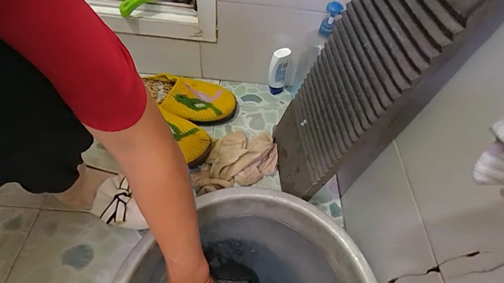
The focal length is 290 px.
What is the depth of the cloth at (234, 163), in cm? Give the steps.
Opposite edges: (190, 173), (277, 155)
Physical span ≈ 18.2 cm
Span in the image = √((277 − 190)² + (173 − 155)²) = 89 px
Depth = focal length × physical span ÷ span in the image = 290 × 18.2 ÷ 89 = 59.3 cm
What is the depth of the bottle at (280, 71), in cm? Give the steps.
Opposite edges: (283, 47), (273, 95)
Physical span ≈ 11.9 cm
Span in the image = √((283 − 273)² + (95 − 47)²) = 49 px
Depth = focal length × physical span ÷ span in the image = 290 × 11.9 ÷ 49 = 70.4 cm
